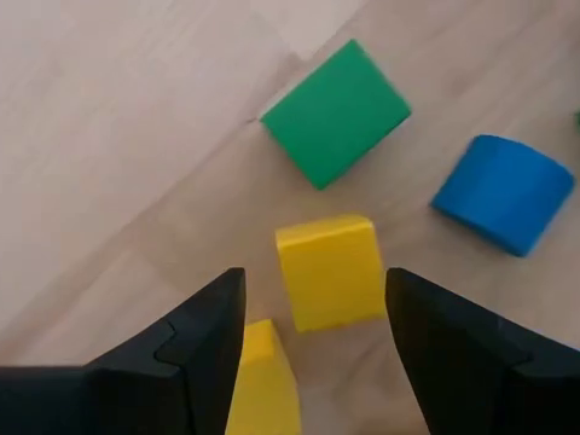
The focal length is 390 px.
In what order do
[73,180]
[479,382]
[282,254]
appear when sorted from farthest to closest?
[73,180] → [282,254] → [479,382]

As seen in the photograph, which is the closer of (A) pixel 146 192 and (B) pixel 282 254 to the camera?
(B) pixel 282 254

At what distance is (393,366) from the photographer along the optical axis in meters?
0.153

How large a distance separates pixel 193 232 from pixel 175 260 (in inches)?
0.49

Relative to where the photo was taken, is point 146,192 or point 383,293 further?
point 146,192

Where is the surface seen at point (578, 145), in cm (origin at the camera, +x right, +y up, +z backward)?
(10.5, 2.6, -14.5)

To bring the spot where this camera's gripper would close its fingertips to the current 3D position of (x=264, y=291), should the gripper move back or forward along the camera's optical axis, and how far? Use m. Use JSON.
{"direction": "forward", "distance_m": 0.037}

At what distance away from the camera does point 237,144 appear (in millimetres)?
138

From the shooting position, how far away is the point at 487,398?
0.203 ft

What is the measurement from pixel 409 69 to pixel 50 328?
16.2 centimetres

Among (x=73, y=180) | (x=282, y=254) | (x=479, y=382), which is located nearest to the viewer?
(x=479, y=382)

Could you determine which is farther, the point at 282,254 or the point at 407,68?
the point at 407,68

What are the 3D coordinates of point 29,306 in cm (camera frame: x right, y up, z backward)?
(-9.8, -3.3, -14.2)

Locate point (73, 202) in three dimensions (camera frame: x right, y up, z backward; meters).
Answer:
(-0.079, 0.005, -0.138)

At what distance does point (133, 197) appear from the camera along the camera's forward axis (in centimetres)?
13.9

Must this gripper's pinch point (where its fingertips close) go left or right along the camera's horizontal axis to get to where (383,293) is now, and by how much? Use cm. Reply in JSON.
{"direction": "right", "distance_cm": 2.2}

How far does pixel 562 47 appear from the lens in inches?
5.51

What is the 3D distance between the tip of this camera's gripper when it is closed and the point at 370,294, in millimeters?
19

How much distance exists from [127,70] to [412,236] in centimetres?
11.7

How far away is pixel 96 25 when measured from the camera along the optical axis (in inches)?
5.14

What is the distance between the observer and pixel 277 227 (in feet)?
0.470

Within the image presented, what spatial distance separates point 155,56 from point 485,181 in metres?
0.118

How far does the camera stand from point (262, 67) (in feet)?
0.444

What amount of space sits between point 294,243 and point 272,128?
0.117 ft

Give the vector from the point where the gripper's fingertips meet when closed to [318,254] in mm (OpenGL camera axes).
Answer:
(2, 9, -5)

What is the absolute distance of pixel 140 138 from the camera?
13.6cm

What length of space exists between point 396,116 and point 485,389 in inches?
3.20
